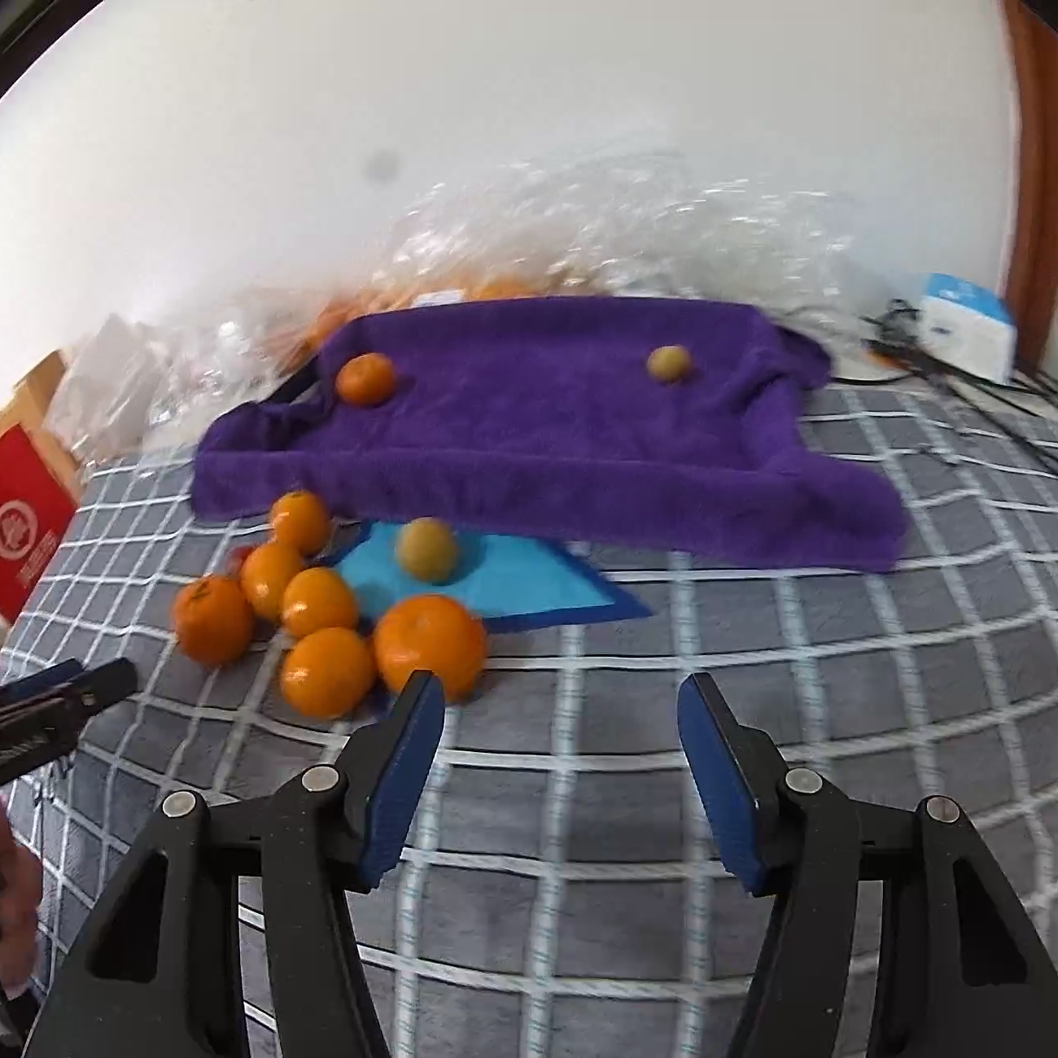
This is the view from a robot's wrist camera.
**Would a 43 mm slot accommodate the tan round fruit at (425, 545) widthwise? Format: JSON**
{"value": true}

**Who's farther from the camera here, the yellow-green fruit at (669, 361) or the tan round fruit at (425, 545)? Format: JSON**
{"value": "yellow-green fruit"}

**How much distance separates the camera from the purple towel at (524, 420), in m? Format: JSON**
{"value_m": 0.281}

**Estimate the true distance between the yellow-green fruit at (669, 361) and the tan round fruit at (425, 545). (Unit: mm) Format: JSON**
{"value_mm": 185}

